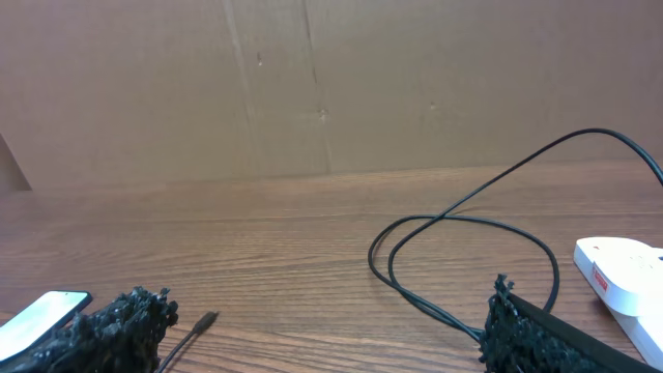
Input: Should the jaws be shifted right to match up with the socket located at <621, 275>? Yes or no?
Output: yes
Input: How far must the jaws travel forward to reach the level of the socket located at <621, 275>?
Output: That'd be 5.4 in.
